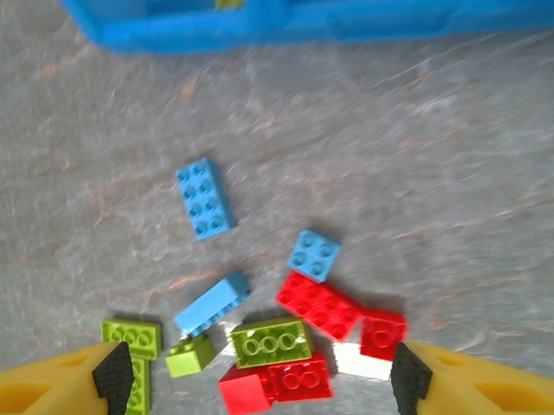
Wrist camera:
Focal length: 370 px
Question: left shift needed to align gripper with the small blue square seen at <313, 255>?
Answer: No.

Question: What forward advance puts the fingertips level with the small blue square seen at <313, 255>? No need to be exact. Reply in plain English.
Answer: Along the tool axis, the small blue square seen at <313, 255> sits beyond the tool tip by 176 millimeters.

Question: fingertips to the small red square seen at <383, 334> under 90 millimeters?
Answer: No.

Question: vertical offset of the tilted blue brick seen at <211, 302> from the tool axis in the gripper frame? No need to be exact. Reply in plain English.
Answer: In the end effector's frame, the vertical correction needed to align with the tilted blue brick seen at <211, 302> is 122 millimeters down.

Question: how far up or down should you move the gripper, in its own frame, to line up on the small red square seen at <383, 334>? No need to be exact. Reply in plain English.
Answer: In gripper coordinates, the vertical correction needed to align with the small red square seen at <383, 334> is 123 millimeters down.

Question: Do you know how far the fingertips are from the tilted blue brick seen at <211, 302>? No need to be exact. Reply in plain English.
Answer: Right now, the tilted blue brick seen at <211, 302> is 217 millimeters from the gripper tips.

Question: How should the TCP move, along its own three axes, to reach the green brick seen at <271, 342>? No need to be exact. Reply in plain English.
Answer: Measured from the fingertips in the gripper frame, the green brick seen at <271, 342> lies 10 millimeters right, 154 millimeters down and 162 millimeters forward.

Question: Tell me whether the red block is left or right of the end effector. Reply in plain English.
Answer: Relative to the gripper, the red block is on the right.

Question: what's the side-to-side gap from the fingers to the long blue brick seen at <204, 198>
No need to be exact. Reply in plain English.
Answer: Lining my fingers up with the long blue brick seen at <204, 198> takes a sideways move of 47 millimeters left.

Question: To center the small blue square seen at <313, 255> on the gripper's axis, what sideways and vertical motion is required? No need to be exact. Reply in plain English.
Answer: The in-plane displacement from the gripper axis to the small blue square seen at <313, 255> amounts to 42 millimeters right and 76 millimeters down.

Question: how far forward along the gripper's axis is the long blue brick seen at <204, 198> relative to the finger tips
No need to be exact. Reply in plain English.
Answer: The approach-axis offset between the TCP and the long blue brick seen at <204, 198> is 220 millimeters.

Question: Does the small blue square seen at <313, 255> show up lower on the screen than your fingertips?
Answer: No.

